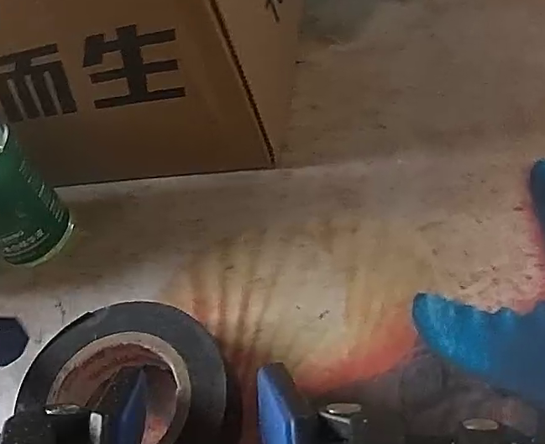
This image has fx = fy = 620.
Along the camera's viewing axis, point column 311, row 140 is 0.236 meters out.
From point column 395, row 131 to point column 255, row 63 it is 0.058 meters.
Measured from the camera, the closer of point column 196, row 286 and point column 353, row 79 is point column 196, row 286.
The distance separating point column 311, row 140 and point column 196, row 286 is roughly 0.071 meters.
